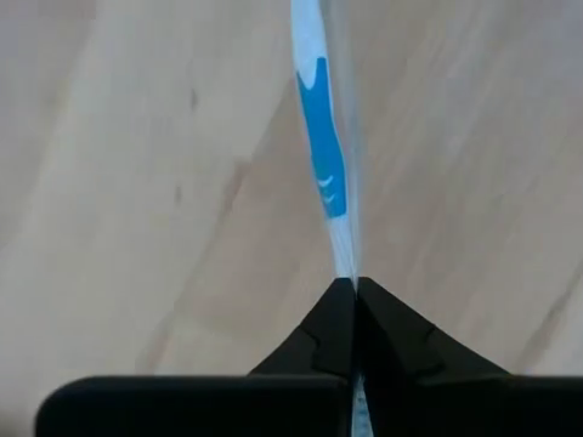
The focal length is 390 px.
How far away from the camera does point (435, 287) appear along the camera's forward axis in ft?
0.69

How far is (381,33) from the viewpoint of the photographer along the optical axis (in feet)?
0.62

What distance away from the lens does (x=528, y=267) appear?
20.7 centimetres

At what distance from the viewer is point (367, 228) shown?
20.4cm

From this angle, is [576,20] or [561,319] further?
[561,319]

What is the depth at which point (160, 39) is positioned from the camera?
0.19 m

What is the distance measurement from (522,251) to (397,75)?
0.12 meters

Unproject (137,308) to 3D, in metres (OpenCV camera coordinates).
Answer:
(-0.081, 0.048, 0.211)

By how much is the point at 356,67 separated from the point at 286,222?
0.277 feet

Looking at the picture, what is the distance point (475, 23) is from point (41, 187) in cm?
22.9

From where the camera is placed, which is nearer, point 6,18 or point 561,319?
point 6,18

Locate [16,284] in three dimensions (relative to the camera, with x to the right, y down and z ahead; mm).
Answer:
(-142, 34, 209)

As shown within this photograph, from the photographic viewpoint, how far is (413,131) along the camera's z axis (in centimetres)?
19.6

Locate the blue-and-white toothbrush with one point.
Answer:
(326,146)

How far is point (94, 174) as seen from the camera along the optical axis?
20.0 centimetres

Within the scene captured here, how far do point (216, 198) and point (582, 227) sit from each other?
7.73 inches

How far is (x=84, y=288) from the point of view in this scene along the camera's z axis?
0.687 ft
